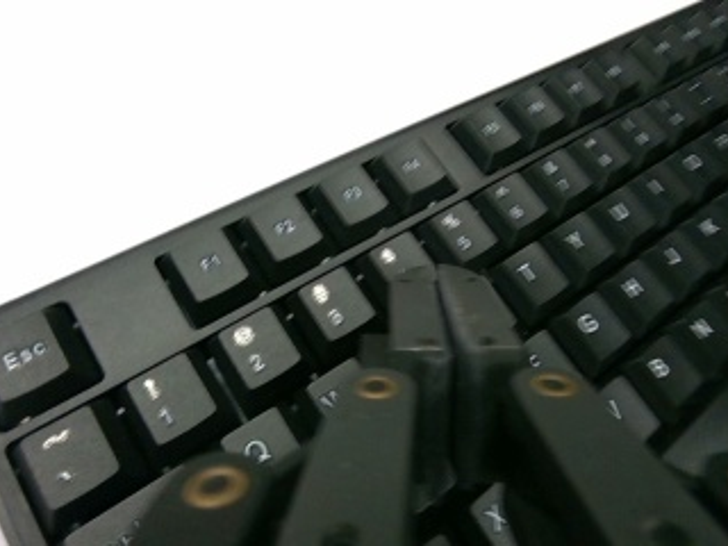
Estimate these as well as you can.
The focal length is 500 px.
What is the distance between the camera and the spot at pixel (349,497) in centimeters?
5.0
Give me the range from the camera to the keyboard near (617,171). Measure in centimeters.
14.2
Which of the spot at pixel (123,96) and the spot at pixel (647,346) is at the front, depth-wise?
spot at pixel (647,346)
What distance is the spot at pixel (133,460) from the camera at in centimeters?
9.6
